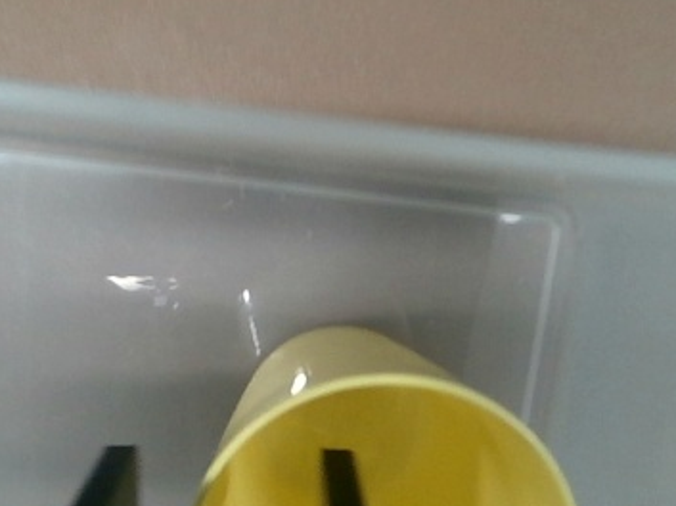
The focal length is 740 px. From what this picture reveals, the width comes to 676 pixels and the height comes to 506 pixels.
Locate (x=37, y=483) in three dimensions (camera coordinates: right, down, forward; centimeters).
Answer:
(-9.3, 7.1, 22.3)

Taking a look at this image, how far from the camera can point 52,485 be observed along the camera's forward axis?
8.80 inches

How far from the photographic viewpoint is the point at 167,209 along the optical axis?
216 millimetres

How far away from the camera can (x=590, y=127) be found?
8.90 inches

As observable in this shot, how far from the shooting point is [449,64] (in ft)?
0.719

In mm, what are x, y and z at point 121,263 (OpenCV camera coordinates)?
(-64, 3, 217)

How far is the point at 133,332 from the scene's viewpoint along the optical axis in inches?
8.65

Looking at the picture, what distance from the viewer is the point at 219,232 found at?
21.8 cm

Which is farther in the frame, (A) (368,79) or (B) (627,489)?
(B) (627,489)

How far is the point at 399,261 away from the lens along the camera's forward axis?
0.738 ft

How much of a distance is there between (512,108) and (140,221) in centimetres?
11.5

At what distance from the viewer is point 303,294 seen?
8.79 inches

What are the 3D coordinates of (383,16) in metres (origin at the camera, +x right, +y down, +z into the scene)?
(0.013, -0.069, 0.215)

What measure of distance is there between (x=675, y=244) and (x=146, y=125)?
6.41 inches

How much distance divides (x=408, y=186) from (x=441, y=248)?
2.1 centimetres

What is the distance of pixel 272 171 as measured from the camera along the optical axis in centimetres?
21.7

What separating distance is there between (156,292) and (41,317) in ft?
0.116

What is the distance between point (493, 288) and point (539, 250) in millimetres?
18

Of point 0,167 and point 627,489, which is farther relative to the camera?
point 627,489

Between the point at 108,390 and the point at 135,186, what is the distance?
0.205ft
